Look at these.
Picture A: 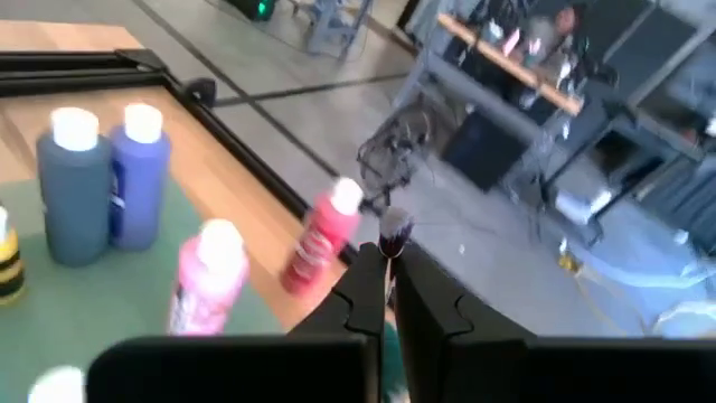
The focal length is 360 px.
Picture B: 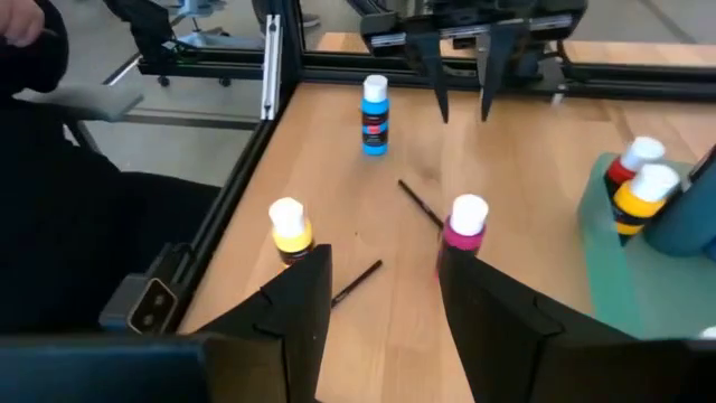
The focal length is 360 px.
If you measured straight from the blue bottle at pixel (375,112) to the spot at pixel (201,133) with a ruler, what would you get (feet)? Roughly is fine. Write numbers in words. Six feet
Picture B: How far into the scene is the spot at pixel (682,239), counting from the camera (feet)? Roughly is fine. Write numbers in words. One foot
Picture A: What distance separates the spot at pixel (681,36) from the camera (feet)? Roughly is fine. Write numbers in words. Nine feet
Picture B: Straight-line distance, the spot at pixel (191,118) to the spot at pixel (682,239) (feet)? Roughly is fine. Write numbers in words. Seven feet
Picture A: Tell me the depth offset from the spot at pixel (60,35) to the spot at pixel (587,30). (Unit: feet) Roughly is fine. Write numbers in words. Eight feet
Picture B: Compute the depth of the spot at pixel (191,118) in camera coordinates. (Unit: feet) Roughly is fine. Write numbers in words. Seven feet
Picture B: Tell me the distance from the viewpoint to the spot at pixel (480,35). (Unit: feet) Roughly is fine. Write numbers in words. One foot
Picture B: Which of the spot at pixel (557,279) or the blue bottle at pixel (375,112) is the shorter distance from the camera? The spot at pixel (557,279)
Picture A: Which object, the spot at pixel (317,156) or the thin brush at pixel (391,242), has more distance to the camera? The spot at pixel (317,156)
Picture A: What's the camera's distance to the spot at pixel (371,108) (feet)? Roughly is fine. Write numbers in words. Ten feet
